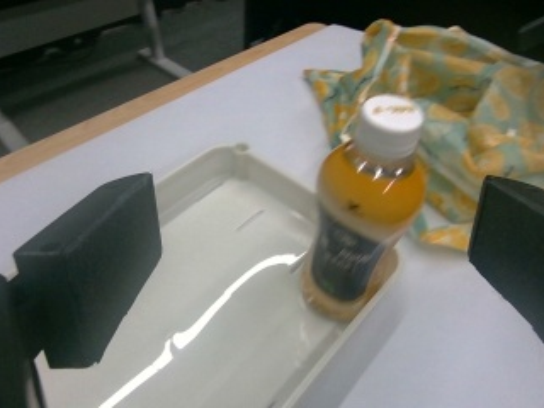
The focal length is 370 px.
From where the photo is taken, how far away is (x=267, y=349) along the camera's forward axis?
0.856ft

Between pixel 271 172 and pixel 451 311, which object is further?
pixel 271 172

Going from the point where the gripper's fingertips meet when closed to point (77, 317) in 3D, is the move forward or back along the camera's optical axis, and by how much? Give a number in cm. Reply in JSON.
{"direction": "back", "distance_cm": 3.9}

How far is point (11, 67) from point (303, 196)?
80.75 inches

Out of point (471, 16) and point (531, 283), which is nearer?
point (531, 283)

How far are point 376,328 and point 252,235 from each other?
0.13 metres

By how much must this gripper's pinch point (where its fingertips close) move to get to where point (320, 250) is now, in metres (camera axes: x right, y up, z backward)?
(0.021, -0.035, -0.128)

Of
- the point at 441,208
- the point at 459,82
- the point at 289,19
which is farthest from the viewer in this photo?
the point at 289,19

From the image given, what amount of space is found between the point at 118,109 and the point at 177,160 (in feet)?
0.51

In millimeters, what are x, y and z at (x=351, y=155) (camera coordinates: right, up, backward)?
(42, 26, -192)

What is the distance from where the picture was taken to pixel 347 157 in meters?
0.19

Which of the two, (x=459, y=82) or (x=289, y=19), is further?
(x=289, y=19)

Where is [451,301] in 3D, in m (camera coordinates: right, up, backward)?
(0.144, -0.078, -0.288)

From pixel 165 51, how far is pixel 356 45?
1642 mm

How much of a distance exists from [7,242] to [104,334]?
0.32 m

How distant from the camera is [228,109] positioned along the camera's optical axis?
47.1 centimetres

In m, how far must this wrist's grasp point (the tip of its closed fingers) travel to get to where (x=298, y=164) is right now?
0.30

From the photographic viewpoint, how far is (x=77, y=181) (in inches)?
14.95

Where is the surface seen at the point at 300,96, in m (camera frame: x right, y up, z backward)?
(0.038, 0.145, -0.494)

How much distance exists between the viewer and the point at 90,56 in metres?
1.94

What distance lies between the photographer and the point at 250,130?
1.447 ft

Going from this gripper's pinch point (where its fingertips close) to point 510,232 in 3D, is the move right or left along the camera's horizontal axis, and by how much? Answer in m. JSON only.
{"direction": "right", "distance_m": 0.044}

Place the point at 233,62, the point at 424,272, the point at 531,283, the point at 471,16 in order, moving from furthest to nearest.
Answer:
1. the point at 471,16
2. the point at 233,62
3. the point at 424,272
4. the point at 531,283

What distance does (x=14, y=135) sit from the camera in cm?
144.2

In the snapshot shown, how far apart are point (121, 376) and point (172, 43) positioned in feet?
6.97

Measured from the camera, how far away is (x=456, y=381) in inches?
9.70

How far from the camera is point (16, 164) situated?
0.42 metres
